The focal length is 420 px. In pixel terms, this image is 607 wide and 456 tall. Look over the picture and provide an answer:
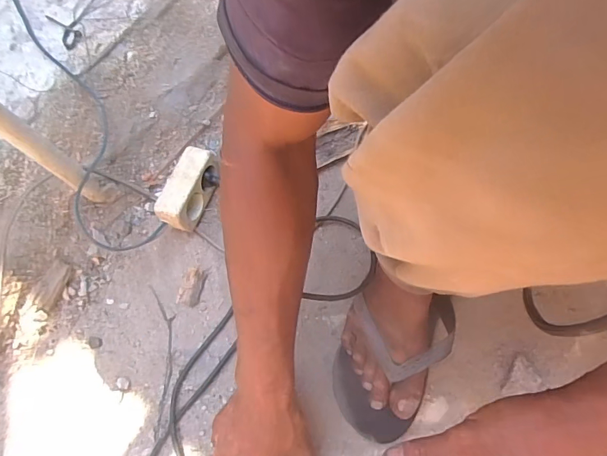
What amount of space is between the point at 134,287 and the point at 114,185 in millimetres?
139

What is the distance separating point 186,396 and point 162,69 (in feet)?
1.453

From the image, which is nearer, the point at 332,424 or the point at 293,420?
the point at 293,420

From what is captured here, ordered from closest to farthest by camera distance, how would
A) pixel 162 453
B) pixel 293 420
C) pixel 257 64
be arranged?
pixel 257 64 < pixel 293 420 < pixel 162 453

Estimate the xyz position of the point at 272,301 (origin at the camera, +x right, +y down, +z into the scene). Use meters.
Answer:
(-0.026, 0.062, 0.356)

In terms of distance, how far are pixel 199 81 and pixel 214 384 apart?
0.416 metres

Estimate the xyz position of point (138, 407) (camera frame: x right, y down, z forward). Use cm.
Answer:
(-19.9, 21.7, 51.0)

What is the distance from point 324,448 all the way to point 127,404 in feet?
0.796

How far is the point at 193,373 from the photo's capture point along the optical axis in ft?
1.706

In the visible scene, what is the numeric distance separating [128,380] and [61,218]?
231 mm

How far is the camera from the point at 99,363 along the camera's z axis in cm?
52.9

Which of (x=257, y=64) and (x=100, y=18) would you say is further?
(x=100, y=18)

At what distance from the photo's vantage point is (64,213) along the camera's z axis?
563 mm

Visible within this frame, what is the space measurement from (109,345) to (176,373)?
0.096 meters

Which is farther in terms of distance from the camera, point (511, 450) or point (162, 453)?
point (162, 453)

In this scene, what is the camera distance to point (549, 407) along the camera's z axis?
0.861ft

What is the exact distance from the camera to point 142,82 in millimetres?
596

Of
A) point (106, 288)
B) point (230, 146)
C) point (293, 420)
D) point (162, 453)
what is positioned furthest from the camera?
point (106, 288)

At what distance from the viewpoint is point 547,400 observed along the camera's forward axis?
267 millimetres

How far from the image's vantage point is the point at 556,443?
252 millimetres

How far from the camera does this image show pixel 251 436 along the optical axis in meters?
0.384

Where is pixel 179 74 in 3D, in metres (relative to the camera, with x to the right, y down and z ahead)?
(-0.177, -0.219, 0.605)

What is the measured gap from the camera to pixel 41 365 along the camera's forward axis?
53.1cm
